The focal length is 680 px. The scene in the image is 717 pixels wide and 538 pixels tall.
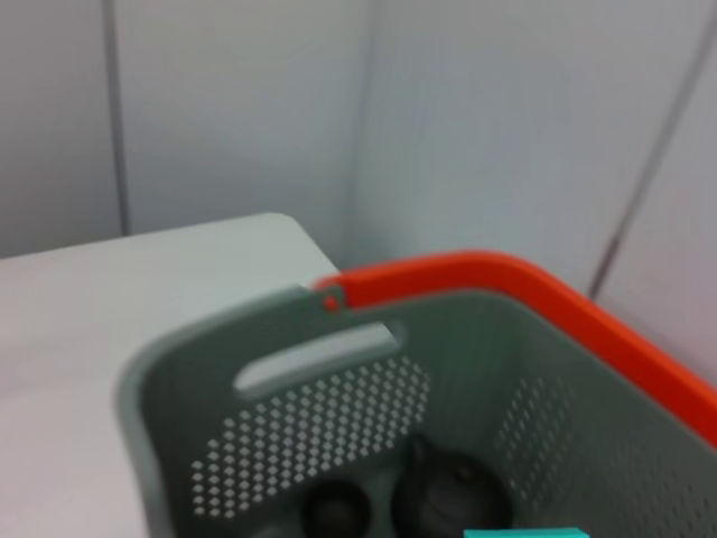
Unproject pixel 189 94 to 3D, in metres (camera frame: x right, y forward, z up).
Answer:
(-0.186, 0.725, 0.189)

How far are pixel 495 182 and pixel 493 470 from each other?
0.728 feet

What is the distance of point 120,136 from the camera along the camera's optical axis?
73.6cm

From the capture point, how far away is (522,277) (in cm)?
41.0

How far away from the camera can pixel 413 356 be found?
0.44 metres

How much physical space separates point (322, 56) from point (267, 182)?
0.537 feet

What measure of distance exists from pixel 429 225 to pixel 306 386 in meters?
0.29

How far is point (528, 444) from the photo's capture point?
44.7 cm

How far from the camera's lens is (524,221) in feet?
1.69

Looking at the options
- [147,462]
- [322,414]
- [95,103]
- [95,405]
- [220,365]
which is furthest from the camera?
[95,103]

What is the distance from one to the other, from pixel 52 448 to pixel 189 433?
0.19 meters

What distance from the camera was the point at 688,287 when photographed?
0.39 m

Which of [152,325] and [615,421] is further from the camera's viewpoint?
[152,325]

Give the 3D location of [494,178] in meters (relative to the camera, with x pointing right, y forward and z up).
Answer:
(0.104, 0.546, 0.075)

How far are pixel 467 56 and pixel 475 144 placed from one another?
0.231 ft

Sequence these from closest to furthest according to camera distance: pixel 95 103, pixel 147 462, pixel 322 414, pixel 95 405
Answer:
1. pixel 147 462
2. pixel 322 414
3. pixel 95 405
4. pixel 95 103

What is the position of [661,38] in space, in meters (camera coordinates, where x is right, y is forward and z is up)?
(0.166, 0.383, 0.131)

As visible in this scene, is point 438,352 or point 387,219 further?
point 387,219

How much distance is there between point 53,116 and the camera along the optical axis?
0.69 metres

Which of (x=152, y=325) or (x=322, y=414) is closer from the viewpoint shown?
(x=322, y=414)

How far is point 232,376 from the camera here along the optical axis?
0.36 metres

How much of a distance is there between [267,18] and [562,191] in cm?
38.0

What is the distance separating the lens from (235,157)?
0.78 meters
